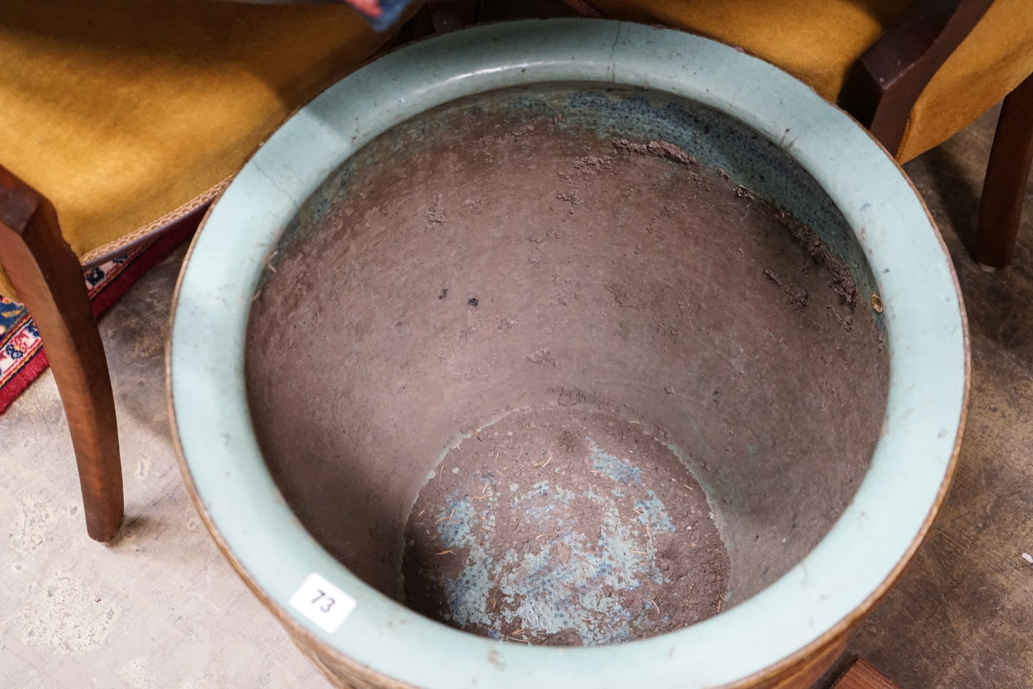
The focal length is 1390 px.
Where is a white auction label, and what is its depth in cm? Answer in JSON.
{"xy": [322, 602], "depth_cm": 83.9}
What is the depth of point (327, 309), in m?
1.045
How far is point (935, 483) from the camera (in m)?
0.848
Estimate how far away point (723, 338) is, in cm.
114.1
